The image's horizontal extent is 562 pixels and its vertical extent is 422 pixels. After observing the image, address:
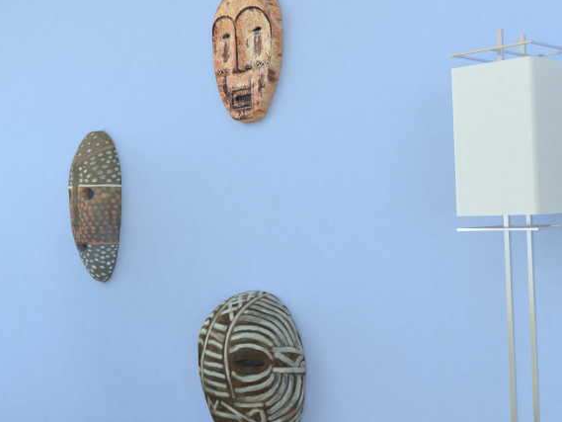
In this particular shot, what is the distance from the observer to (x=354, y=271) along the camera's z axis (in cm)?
231

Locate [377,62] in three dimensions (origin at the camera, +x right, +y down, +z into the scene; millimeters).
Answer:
(245, -377, 2240)

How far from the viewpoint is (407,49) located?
2.18 meters

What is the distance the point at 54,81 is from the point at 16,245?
0.71m

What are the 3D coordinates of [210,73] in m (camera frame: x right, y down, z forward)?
(-0.22, -0.42, 2.68)

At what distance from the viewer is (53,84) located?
10.8ft

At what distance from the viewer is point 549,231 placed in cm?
194

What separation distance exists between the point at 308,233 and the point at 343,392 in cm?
44

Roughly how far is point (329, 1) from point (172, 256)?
98cm

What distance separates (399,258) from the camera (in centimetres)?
221

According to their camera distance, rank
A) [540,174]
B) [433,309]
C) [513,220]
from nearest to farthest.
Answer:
[540,174], [513,220], [433,309]

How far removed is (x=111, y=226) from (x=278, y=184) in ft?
2.56

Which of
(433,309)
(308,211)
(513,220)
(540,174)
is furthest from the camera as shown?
(308,211)

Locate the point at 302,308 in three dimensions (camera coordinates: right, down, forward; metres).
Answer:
(0.06, 0.27, 2.44)

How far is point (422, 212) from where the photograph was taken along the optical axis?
7.09 ft

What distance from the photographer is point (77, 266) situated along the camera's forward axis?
322cm

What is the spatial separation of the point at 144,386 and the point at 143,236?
509 mm

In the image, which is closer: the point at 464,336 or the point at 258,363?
the point at 464,336

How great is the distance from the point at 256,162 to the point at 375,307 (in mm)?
576

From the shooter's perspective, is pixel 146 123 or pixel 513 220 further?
pixel 146 123

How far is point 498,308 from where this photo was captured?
203 centimetres

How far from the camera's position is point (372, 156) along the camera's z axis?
226cm
